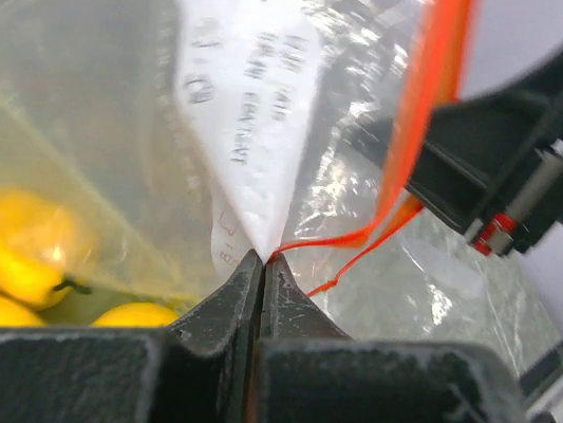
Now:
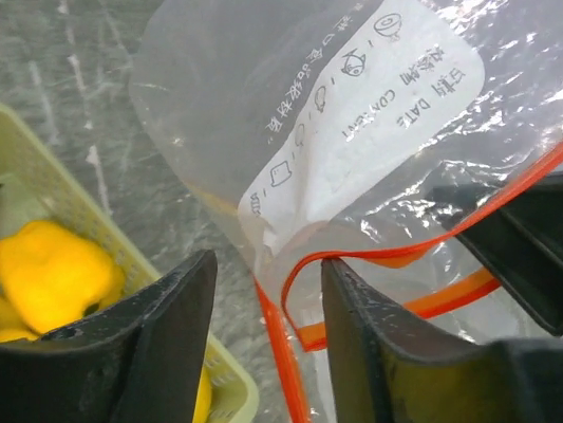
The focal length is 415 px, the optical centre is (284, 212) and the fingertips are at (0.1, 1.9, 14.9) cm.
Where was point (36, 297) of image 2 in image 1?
[12, 263]
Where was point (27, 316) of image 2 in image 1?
[2, 283]
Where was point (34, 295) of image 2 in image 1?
[9, 261]
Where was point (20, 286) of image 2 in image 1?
out of view
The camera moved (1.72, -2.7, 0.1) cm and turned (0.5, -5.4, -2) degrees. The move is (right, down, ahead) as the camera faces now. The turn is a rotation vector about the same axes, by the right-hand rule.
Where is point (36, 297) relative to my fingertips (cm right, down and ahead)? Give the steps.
Match in image 1: (12, 263)
Lens distortion: small
With the camera's turn undone = (12, 263) rotated by (-0.5, 5.4, 2) degrees = (63, 255)
Disparity in y = 255 − 297 = -42 px
Pixels from centre = 255 − 212 = 43 px
Depth = (focal length × move down − pixels from centre × move ahead) ÷ disparity = (415 × (-2.7) − 43 × 0.1) ÷ (-42) = (-1120.5 − 4.3) ÷ (-42) = -1124.8 ÷ (-42) = 26.8 cm
Right of the camera ≈ -16.2 cm
Down from the camera ≈ 5.6 cm
From the fingertips = (right, down, depth) − fingertips = (-16.2, 5.6, 26.8) − (0.1, 1.9, 14.9) = (-16.3, 3.7, 11.9) cm
Between the fingers? no
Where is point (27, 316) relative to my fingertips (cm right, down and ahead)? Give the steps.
Match in image 1: (2, 283)
Lens distortion: small
With the camera's turn undone = (2, 283) rotated by (-0.5, 5.4, 2) degrees = (53, 274)
Disparity in y = 274 − 316 = -42 px
Pixels from centre = 274 − 212 = 62 px
Depth = (focal length × move down − pixels from centre × move ahead) ÷ disparity = (415 × (-2.7) − 62 × 0.1) ÷ (-42) = (-1120.5 − 6.2) ÷ (-42) = -1126.7 ÷ (-42) = 26.8 cm
Right of the camera ≈ -16.7 cm
Down from the camera ≈ 6.8 cm
From the fingertips = (right, down, depth) − fingertips = (-16.7, 6.8, 26.8) − (0.1, 1.9, 14.9) = (-16.8, 4.9, 11.9) cm
Between the fingers? no
